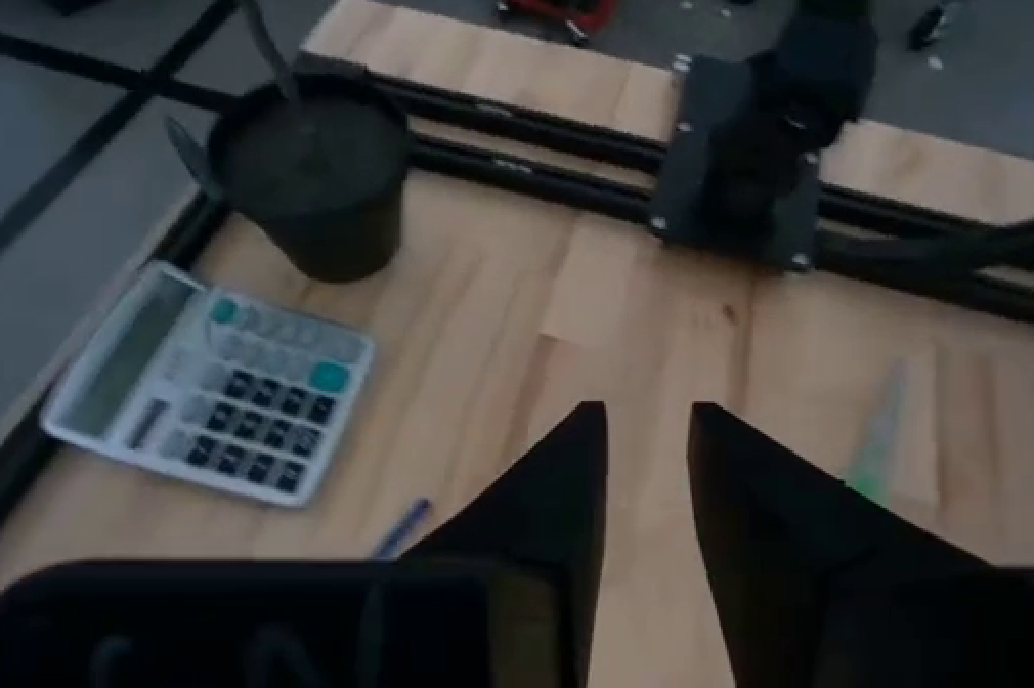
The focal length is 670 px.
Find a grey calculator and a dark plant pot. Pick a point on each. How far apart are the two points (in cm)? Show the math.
Grey calculator: at (209, 385), depth ~ 39.2 cm
Dark plant pot: at (316, 177), depth ~ 39.8 cm
Offset across the image ~ 14.0 cm
Depth offset = 39.8 - 39.2 = 0.6 cm
Distance = sqrt(offset across the image**2 + depth offset**2) = sqrt(14.0**2 + 0.6**2) = 14.0 cm
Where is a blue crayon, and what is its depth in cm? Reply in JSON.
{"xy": [400, 529], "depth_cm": 38.2}
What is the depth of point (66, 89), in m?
1.706
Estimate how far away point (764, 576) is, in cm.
7.4
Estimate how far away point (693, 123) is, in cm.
54.8
